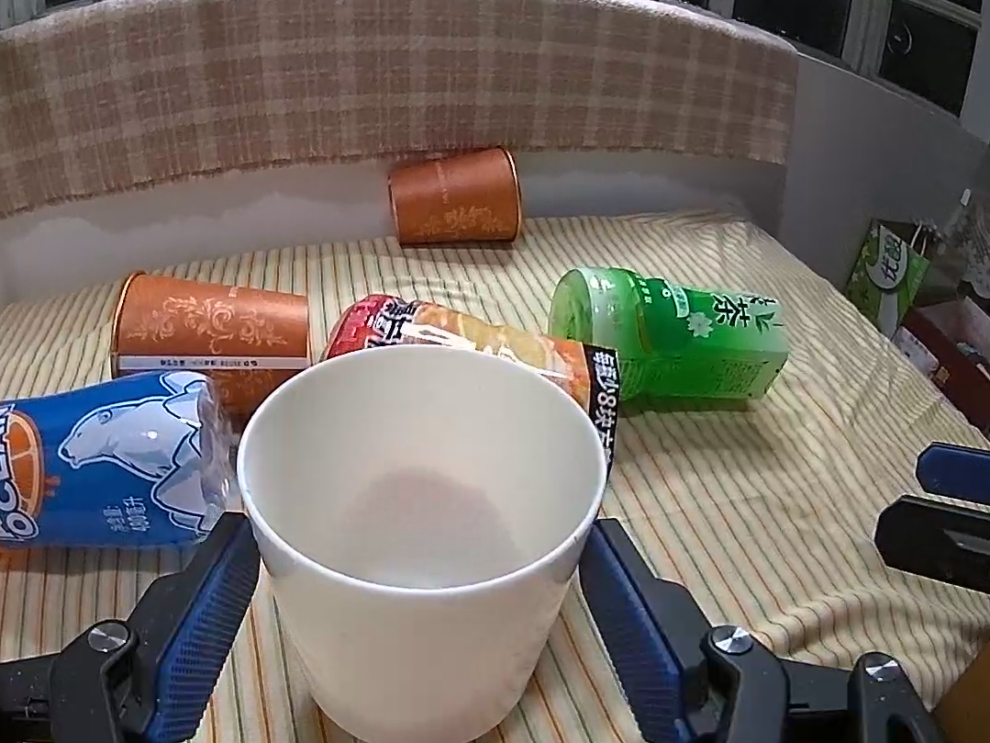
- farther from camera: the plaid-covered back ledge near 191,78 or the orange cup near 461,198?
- The orange cup.
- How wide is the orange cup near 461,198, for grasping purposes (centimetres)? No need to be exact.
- ~6 cm.
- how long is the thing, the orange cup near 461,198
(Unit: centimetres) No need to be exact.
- ~9 cm.
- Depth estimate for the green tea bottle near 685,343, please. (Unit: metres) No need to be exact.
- ~0.24 m.
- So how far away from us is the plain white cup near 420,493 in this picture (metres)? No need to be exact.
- ~0.16 m.
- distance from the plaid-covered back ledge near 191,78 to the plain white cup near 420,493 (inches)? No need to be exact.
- ~12 in.
